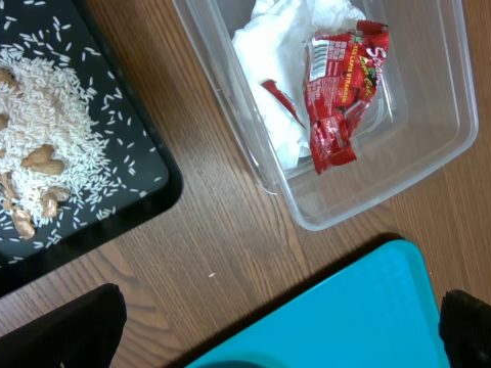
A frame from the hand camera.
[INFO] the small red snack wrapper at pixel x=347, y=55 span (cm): 11
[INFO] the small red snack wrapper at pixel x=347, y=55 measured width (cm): 6
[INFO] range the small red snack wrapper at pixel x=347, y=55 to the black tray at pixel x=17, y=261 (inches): 13
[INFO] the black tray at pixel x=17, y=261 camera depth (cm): 27
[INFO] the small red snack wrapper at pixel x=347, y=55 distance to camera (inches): 11
